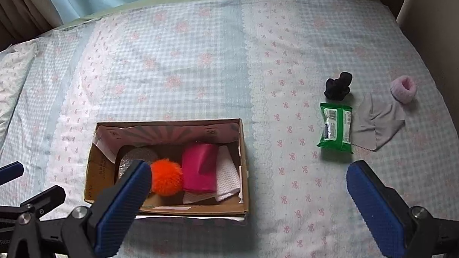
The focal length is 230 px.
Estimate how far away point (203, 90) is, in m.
0.531
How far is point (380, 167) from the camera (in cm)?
40.0
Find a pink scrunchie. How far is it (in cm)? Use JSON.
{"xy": [403, 88], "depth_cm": 44.0}
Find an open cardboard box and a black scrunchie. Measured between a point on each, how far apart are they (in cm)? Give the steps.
Open cardboard box: pixel (97, 171), depth ≈ 38.1 cm
Black scrunchie: pixel (338, 85), depth ≈ 46.0 cm
Offset across the image ≈ 52.7 cm
Depth offset = 46.0 − 38.1 = 7.9 cm
Total distance = √(offset across the image² + depth offset²) = √(52.7² + 7.9²) = 53.3 cm
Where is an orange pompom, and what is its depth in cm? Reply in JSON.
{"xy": [167, 177], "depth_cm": 38.3}
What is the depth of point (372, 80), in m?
0.507
